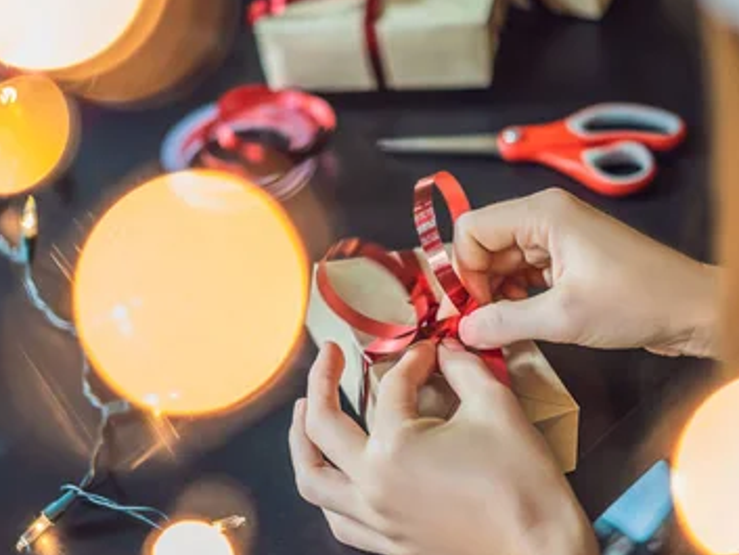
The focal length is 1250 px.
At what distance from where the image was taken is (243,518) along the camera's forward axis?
66 cm

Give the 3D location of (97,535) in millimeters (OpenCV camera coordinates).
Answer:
(-145, 137, 657)

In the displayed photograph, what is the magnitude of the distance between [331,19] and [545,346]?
317 millimetres

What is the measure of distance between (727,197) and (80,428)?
400 millimetres

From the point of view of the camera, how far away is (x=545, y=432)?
0.66 metres

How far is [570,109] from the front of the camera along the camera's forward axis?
0.88 meters

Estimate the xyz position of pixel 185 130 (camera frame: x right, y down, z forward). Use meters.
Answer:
(-0.13, -0.11, 0.90)

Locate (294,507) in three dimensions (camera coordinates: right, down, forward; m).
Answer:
(-0.04, 0.12, 0.66)

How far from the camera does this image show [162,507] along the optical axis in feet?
2.19

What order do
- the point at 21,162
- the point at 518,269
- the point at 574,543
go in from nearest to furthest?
the point at 574,543 → the point at 518,269 → the point at 21,162

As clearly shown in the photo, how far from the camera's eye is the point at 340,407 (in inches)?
26.9

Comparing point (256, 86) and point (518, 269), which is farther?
point (256, 86)

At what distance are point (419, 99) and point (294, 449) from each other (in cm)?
34

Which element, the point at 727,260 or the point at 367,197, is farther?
the point at 367,197

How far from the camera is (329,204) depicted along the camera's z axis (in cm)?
84

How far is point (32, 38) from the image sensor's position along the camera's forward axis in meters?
0.98

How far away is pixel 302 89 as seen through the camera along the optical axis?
0.93 meters

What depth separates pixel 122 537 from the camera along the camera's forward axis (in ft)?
2.15

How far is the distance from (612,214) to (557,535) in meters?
0.26

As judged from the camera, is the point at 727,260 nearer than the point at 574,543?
Yes

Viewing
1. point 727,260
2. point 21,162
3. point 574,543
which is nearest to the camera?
point 727,260

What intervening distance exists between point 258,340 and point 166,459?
96mm

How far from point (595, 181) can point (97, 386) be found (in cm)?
34
